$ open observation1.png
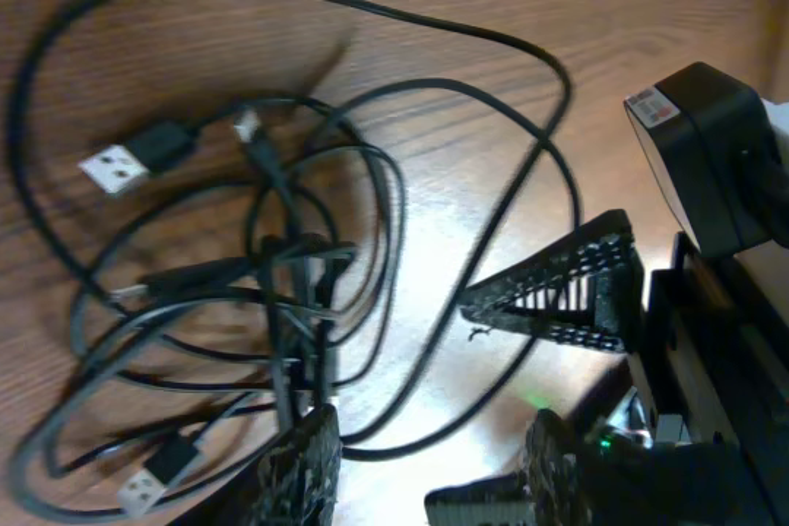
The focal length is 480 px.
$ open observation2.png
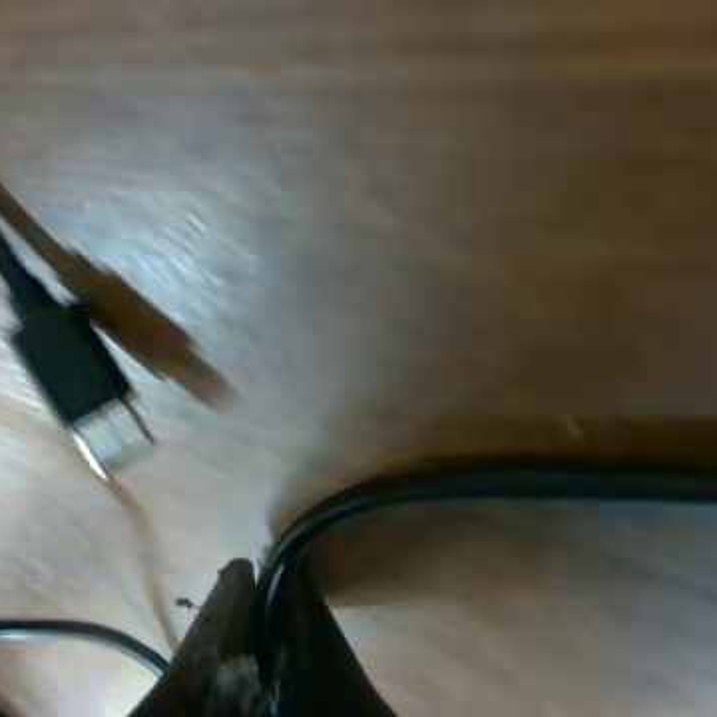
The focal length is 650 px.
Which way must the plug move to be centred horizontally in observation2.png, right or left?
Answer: right
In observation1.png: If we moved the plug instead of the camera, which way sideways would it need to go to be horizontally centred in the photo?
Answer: right
